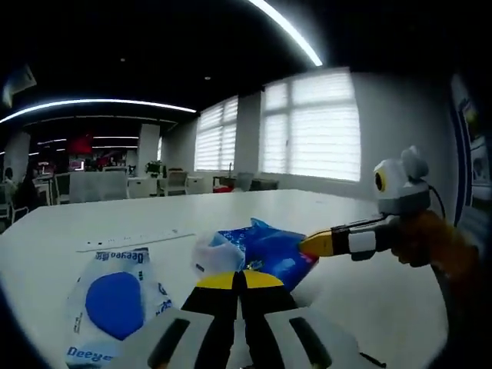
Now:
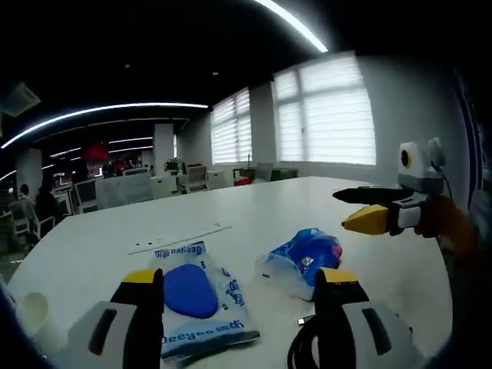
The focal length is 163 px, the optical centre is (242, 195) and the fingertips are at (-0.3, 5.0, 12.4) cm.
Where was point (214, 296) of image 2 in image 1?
[141, 315]
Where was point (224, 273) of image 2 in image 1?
[159, 289]
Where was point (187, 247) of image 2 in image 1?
[128, 253]
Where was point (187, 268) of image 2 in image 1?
[121, 277]
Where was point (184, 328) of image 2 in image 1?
[95, 346]
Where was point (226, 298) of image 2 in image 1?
[153, 321]
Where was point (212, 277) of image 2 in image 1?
[146, 292]
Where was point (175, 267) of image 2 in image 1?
[109, 274]
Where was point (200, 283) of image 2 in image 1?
[129, 297]
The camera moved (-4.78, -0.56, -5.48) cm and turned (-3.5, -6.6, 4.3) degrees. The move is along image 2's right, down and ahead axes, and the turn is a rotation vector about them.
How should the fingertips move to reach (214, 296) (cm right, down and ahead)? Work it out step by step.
In image 1: (141, 315)
Lens distortion: too large to triangulate
Depth ≈ 18.1 cm
Right of the camera ≈ -3.7 cm
Down from the camera ≈ 13.2 cm
Offset = (right, down, depth) - fingertips = (-3.7, 13.2, 18.1) - (-0.3, 5.0, 12.4) = (-3.4, 8.2, 5.7) cm
Between the fingers? no
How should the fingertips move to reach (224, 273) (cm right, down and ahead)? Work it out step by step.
In image 1: (159, 289)
Lens distortion: too large to triangulate
Depth ≈ 23.6 cm
Right of the camera ≈ -2.9 cm
Down from the camera ≈ 12.3 cm
Offset = (right, down, depth) - fingertips = (-2.9, 12.3, 23.6) - (-0.3, 5.0, 12.4) = (-2.6, 7.3, 11.2) cm
Between the fingers? no
